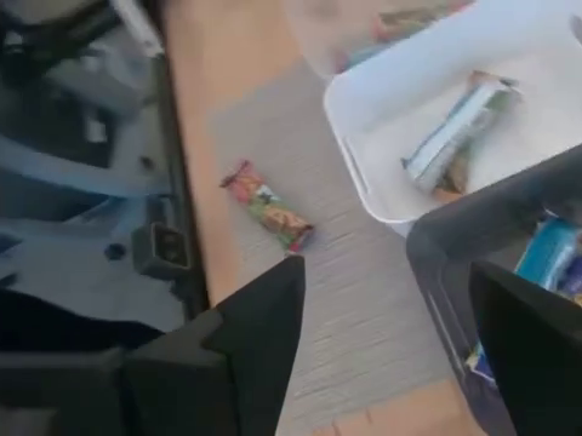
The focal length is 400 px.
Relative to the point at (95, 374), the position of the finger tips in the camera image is higher.
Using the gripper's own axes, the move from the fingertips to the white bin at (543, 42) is 15.7 cm to the right, 7.9 cm up and 27.7 cm forward.
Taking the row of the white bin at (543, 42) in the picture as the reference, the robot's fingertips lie below it.
